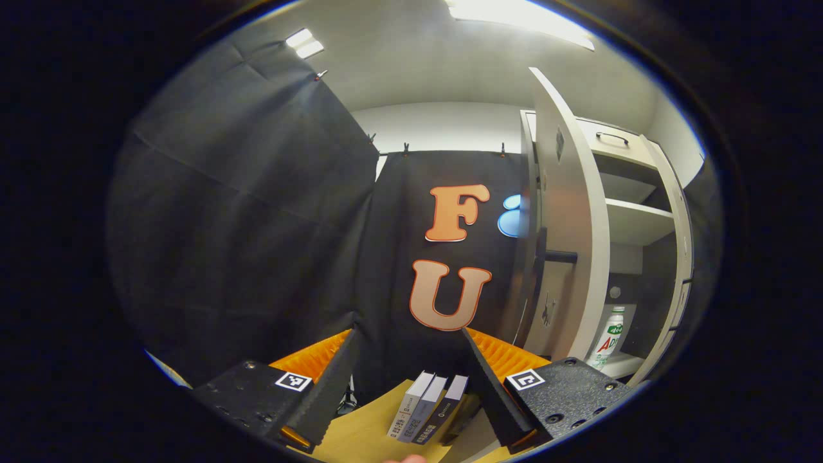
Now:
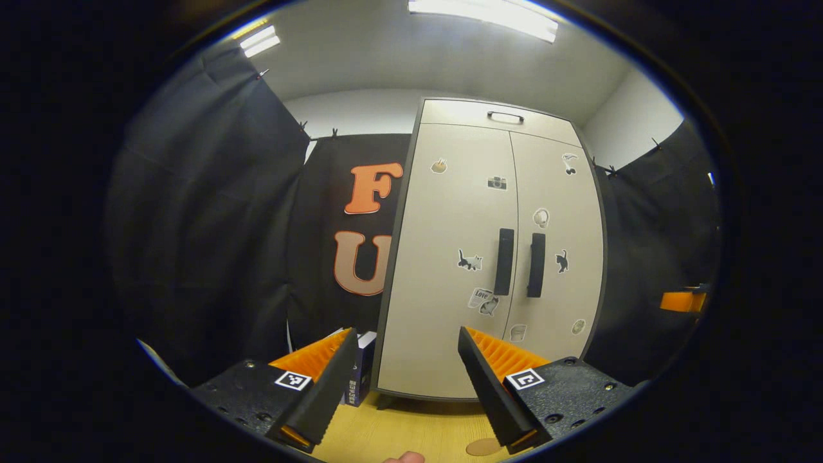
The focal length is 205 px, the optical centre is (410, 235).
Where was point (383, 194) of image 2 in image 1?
[469, 220]
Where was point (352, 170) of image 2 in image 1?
[432, 190]
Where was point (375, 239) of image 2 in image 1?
[462, 271]
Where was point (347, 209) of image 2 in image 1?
[428, 236]
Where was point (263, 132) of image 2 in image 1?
[330, 142]
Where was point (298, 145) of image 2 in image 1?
[367, 159]
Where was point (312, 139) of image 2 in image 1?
[382, 153]
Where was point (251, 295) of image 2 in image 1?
[309, 326]
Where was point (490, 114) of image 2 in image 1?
[598, 135]
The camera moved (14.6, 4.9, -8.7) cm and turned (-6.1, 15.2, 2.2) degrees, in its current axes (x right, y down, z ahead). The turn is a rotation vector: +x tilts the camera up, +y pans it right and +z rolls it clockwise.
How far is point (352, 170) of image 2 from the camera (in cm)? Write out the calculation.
Same point in image 1: (432, 190)
Lens distortion: too large to triangulate
Depth: about 100.3 cm
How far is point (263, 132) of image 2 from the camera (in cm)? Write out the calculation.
Same point in image 1: (330, 142)
Lens distortion: too large to triangulate
Depth: about 60.5 cm
